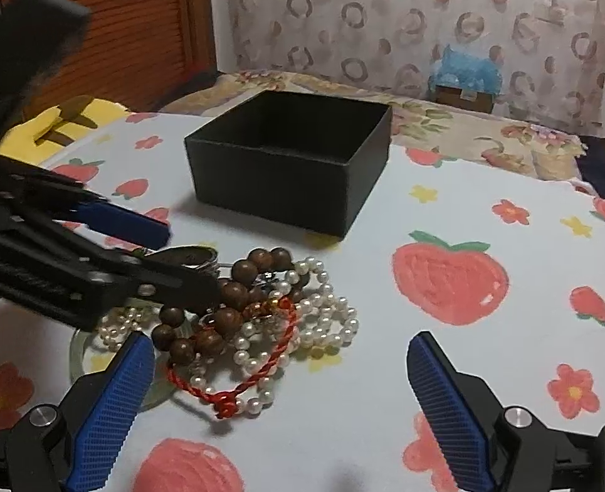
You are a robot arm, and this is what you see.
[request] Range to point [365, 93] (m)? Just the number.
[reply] 1.37
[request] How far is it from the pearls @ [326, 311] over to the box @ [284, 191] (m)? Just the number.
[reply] 0.09
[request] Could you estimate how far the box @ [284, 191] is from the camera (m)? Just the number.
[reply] 0.26
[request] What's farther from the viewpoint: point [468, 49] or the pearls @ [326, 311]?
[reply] point [468, 49]
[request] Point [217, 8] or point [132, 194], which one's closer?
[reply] point [132, 194]
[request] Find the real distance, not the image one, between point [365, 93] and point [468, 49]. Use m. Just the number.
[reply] 0.88
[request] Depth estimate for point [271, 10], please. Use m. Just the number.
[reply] 1.97
